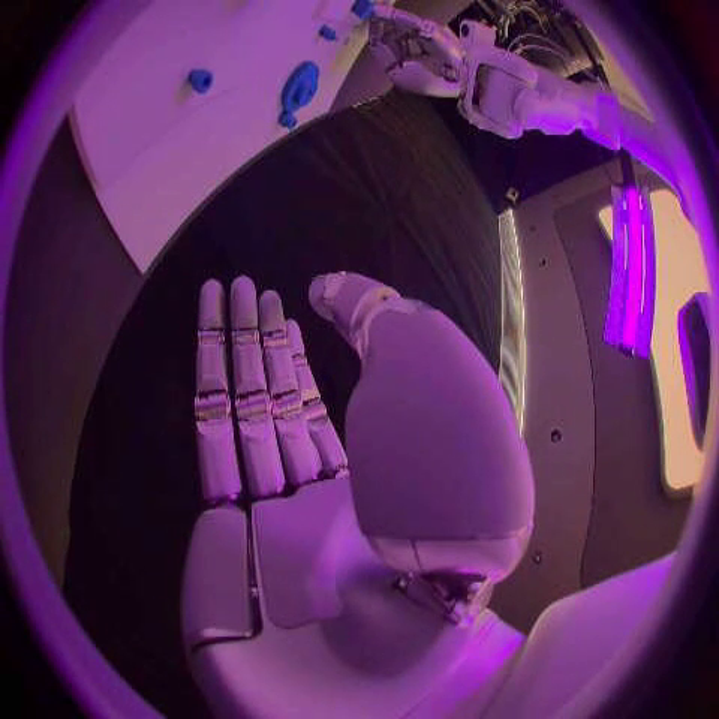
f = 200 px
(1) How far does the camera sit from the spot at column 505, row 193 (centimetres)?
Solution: 173
